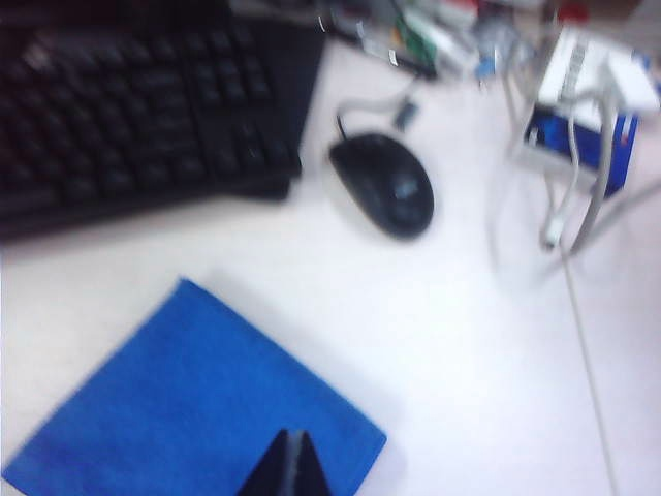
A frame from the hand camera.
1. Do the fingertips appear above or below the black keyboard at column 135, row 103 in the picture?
below
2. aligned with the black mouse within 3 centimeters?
no
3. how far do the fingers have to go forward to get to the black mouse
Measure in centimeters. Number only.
27.3
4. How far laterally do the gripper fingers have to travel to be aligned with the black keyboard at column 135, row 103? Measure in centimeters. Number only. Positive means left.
14.4
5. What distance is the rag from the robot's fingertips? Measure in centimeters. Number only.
21.5
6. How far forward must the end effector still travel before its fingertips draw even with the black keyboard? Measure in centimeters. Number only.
29.0
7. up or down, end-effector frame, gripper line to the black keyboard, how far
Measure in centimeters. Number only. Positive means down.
-0.5
